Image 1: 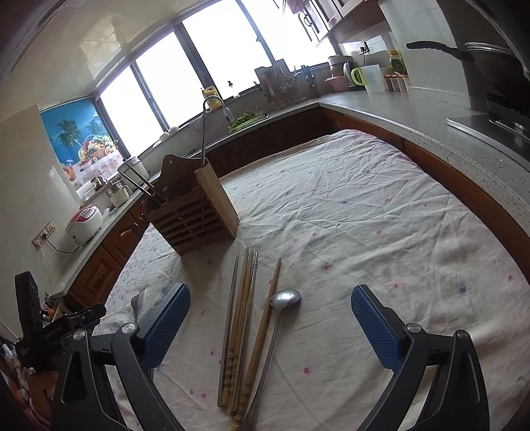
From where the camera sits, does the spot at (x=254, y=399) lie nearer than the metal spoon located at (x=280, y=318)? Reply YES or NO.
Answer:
YES
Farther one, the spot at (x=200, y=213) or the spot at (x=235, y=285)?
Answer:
spot at (x=200, y=213)
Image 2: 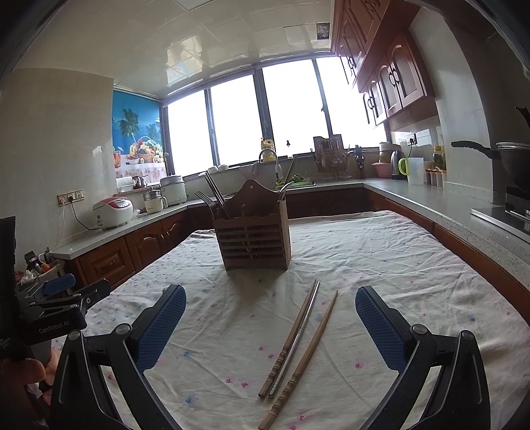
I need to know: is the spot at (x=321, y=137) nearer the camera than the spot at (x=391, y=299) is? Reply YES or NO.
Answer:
NO
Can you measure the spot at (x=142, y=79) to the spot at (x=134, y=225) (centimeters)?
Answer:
178.8
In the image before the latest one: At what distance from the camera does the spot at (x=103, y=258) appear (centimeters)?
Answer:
91.5
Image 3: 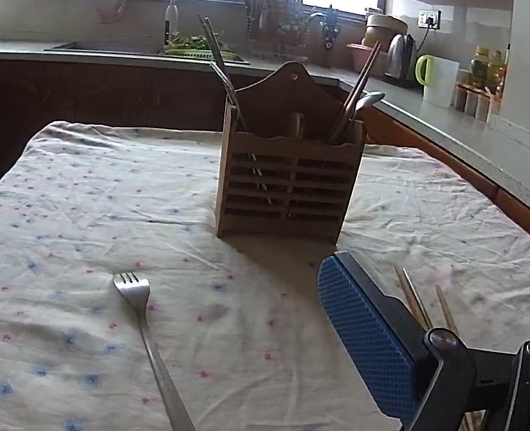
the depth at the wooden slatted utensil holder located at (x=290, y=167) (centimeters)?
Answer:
41.1
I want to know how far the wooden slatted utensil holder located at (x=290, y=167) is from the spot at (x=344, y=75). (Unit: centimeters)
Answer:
138.0
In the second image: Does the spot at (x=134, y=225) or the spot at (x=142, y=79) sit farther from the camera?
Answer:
spot at (x=142, y=79)
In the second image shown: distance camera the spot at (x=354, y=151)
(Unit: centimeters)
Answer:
160.7
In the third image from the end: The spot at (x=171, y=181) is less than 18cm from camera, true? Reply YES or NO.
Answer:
NO
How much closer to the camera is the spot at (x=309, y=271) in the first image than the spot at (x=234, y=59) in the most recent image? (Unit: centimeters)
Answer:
130.0
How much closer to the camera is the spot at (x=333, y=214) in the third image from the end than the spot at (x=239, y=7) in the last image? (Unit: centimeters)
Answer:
145.5
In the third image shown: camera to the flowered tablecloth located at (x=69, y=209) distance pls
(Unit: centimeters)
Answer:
41.5
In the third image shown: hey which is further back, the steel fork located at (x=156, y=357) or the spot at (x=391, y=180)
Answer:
spot at (x=391, y=180)
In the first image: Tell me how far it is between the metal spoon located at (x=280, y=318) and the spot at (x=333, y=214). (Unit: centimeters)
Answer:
17.9
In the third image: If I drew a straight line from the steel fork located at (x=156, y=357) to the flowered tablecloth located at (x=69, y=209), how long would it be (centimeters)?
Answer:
23.6
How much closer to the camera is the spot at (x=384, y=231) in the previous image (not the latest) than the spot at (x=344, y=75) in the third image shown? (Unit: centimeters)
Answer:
112.4
